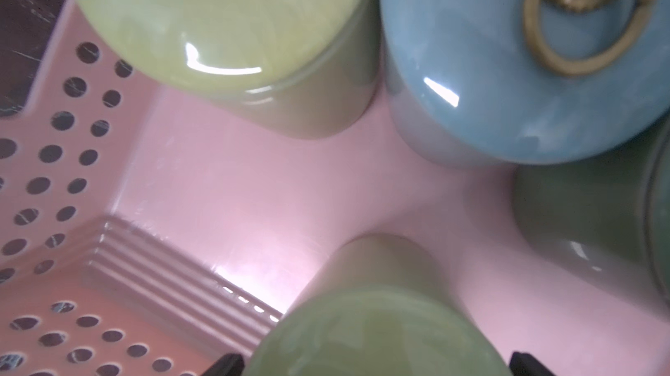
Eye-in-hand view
Would a block dropped immediately to the image-left of the blue tea canister near [540, 60] crowd the space between the blue tea canister near [540, 60] and the olive canister near [656, 218]?
Answer: no
Starting from the middle of the photo, should the arm slide right or left to touch the olive canister near [656, 218]?
Answer: right
Drag the blue tea canister near [540, 60] horizontally toward the nearest side edge of the frame. Which of its sides is at the front, left or right?
Answer: right
